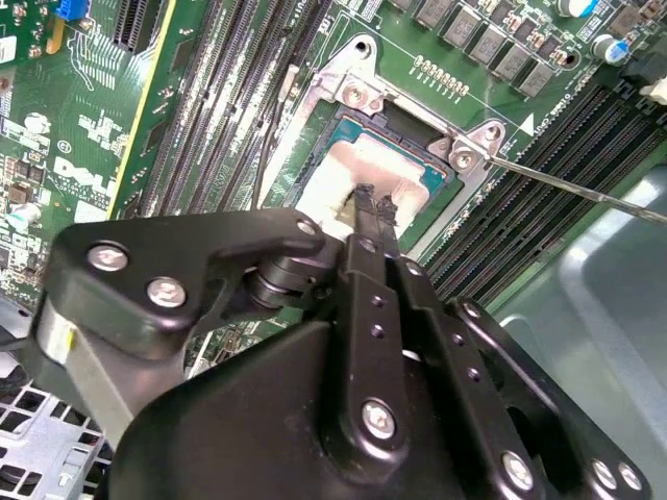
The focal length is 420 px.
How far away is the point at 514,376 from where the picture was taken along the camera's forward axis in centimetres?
10.1

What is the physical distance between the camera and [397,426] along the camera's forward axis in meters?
0.06

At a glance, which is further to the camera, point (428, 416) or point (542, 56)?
point (542, 56)

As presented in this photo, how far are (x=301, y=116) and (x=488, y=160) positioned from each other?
0.07 m

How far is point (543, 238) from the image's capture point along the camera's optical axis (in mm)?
174

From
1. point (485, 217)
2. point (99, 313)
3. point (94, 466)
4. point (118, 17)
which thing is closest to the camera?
point (99, 313)

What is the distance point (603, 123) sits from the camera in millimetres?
144

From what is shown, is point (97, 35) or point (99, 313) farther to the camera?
point (97, 35)

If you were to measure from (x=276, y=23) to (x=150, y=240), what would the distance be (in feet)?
0.29

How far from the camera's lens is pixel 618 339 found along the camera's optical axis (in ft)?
0.48

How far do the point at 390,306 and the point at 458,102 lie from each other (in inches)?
3.49

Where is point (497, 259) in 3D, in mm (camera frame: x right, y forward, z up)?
(73, 181, -5)

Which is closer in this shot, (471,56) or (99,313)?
(99,313)

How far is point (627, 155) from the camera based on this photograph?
0.15 m

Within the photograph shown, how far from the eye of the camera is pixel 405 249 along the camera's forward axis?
0.18m

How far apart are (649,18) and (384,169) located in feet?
0.31

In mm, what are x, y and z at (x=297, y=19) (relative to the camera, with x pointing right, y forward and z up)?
(-11, 131, 73)

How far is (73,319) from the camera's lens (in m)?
0.07

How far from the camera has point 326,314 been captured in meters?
0.10

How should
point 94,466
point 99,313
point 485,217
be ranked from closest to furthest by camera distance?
1. point 99,313
2. point 485,217
3. point 94,466

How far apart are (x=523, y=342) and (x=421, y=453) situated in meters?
0.13

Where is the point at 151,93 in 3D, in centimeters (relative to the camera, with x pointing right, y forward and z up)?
(-5.2, 11.8, 4.5)

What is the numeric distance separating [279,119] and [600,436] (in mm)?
132
